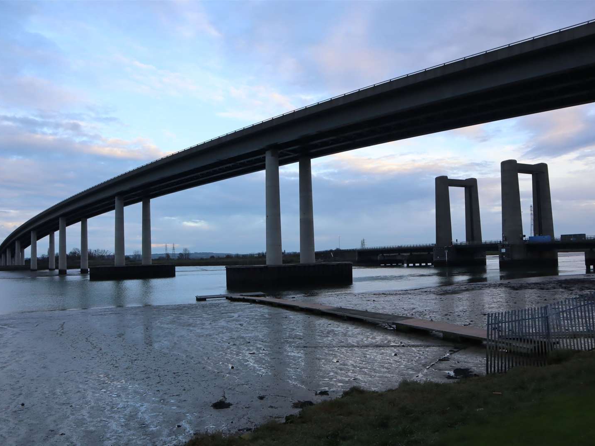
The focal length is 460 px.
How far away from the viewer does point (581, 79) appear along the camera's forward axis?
36.7 m

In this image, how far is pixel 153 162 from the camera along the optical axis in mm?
75735

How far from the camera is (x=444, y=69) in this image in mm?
38770

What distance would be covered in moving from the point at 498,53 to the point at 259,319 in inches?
1107

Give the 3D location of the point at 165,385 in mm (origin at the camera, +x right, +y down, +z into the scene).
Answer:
(-3287, 4057, 11668)

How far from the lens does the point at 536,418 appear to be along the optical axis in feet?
19.6

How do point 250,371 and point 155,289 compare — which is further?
point 155,289

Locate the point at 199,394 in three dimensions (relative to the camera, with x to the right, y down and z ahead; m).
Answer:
(-2.26, 3.98, 10.75)

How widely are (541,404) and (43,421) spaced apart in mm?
9117

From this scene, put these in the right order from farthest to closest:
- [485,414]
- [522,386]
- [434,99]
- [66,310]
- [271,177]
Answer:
[271,177], [434,99], [66,310], [522,386], [485,414]

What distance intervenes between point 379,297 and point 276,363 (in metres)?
22.6

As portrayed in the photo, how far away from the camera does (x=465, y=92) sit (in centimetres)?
3887

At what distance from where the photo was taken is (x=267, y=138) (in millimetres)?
56270

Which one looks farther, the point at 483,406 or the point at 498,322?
the point at 498,322

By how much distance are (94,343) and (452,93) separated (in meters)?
34.3

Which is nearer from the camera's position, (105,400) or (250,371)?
(105,400)

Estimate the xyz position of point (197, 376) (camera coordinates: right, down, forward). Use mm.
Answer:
(-2676, 4096, 12453)

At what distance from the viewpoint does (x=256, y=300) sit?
109 feet

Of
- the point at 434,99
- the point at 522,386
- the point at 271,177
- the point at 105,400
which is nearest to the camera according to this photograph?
the point at 522,386

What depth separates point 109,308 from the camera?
32.3m

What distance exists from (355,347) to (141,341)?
8.33 m

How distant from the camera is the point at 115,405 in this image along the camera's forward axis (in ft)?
33.3

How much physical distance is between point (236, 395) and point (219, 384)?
1093 millimetres
